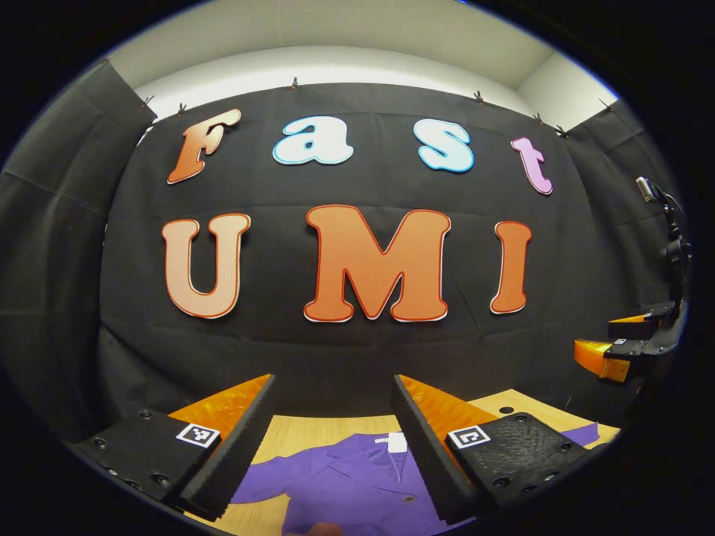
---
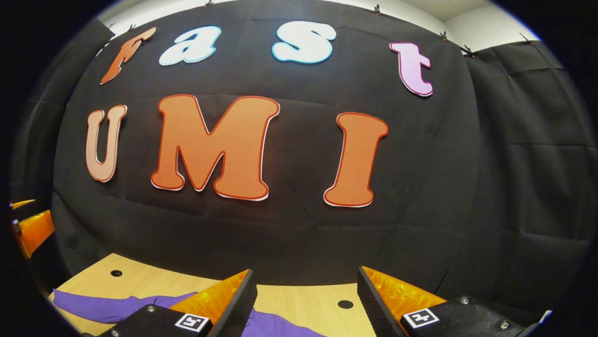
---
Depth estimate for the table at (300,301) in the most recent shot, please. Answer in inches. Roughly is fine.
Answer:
20 inches
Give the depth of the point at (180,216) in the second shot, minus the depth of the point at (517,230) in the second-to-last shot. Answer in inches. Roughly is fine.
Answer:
-5 inches
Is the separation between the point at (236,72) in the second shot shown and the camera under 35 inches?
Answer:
yes
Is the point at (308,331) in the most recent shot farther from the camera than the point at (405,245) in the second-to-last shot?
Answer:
no
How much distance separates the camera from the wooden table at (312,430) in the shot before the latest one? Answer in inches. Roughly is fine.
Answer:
23 inches
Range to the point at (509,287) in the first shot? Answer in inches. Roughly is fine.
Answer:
25 inches
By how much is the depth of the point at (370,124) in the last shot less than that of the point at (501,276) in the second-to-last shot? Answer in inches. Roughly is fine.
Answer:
5 inches
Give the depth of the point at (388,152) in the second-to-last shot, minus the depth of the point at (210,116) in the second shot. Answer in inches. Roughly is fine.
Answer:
7 inches
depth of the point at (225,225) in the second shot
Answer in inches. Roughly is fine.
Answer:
21 inches
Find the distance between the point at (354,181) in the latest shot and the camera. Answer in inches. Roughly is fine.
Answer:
21 inches
